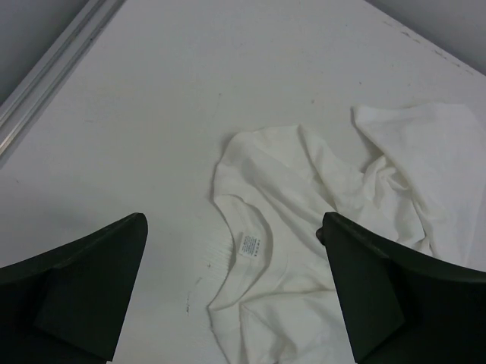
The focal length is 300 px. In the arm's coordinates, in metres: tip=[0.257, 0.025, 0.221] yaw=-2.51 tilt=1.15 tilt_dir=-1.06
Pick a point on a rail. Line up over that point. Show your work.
Rail: pixel (54, 68)
Going straight down, the gripper lands at: (195, 244)
Gap right in the image ≈ -0.191 m
Gap up in the image ≈ 0.224 m
Image right, in the arm's axes = (cos(yaw), sin(yaw)) = (cos(-2.51), sin(-2.51)) = (-0.807, -0.590)
Image up, in the arm's axes = (-sin(yaw), cos(yaw)) = (0.590, -0.807)
Move = gap right · image right + gap up · image up = -0.191 · (-0.807, -0.590) + 0.224 · (0.590, -0.807) = (0.286, -0.068) m
Target = tip + move = (0.257, 0.025) + (0.286, -0.068) = (0.543, -0.043) m
Length of the move = √(0.286² + (-0.068)²) = 0.294 m
Lined up to begin with (within 0.02 m)? 0.294 ≥ 0.02, so no
